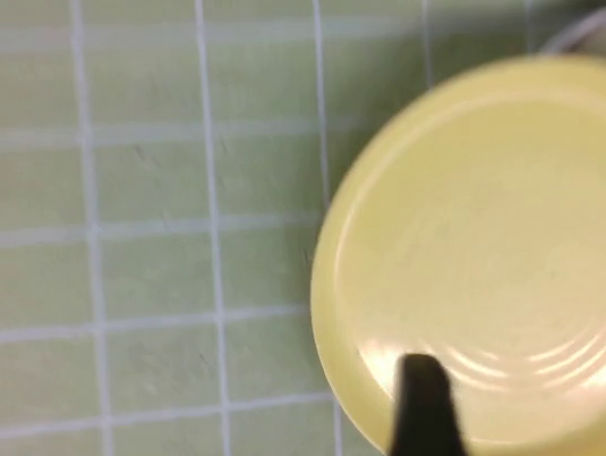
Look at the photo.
Query: what is distance between the point at (591, 301) and the point at (238, 285)
(in meters)
Result: 0.171 meters
Query: How far away from the viewer does the point at (178, 418) sit? (in meters)
Result: 0.307 meters
Query: The point at (28, 267): more than 0.5 meters from the lens or not? (Y/N)
Result: N
Query: Give the depth of the point at (363, 144) relative to the camera. (in meters)
Result: 0.322 meters
Query: How far from the camera would you say the point at (238, 285) is? (in meters)
Result: 0.311 meters
Query: If I'm looking through this camera, how far away is the point at (591, 301)? (in meters)
Result: 0.334 meters
Query: i need the depth for the point at (521, 161)
(in meters)
Result: 0.328 meters
Query: I'd like the distance from the camera to the point at (212, 166). (in meters)
Result: 0.310 meters
